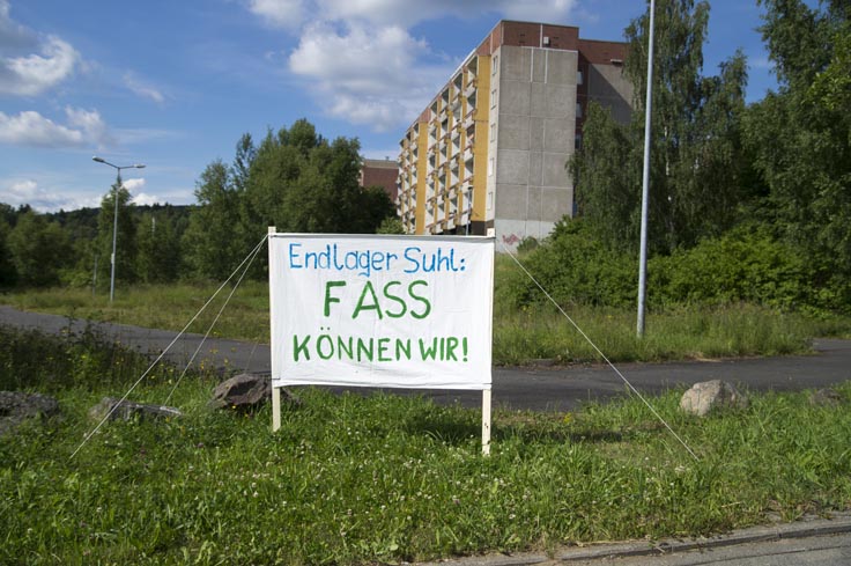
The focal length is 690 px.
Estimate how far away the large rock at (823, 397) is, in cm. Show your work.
Edge pixels: (809, 398), (841, 398)
Real size ≈ 36.4 cm
Apparent size = 841 - 809 = 32 px
Distance = focal length · real size / apparent size = 690 · 36.4 / 32 = 784.9 cm
